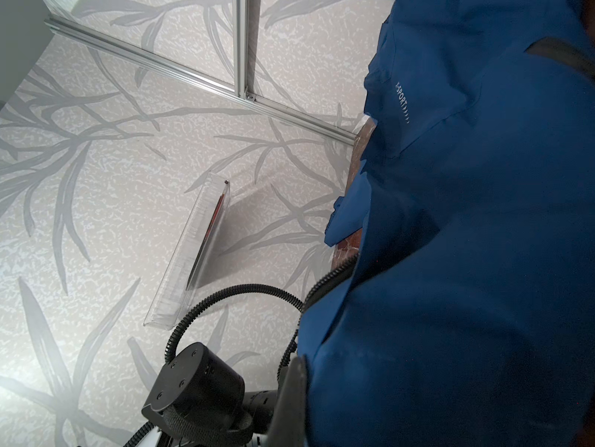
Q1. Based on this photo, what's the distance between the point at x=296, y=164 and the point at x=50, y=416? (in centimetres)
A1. 82.3 cm

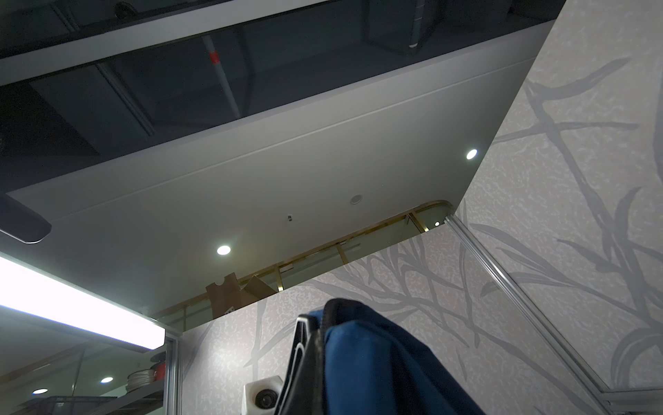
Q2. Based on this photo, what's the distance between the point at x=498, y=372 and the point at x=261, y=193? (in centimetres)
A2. 172.1 cm

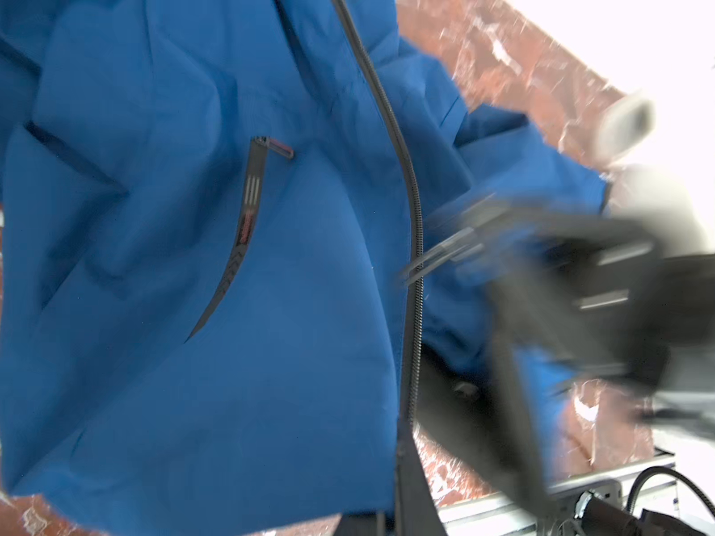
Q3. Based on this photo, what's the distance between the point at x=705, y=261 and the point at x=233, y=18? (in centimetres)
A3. 32.0 cm

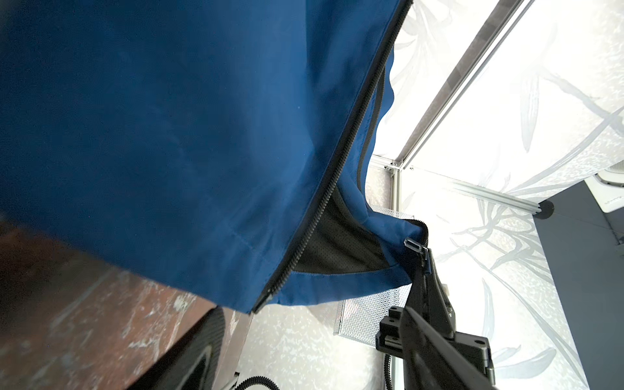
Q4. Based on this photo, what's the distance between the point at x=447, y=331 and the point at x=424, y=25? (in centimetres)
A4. 62.2 cm

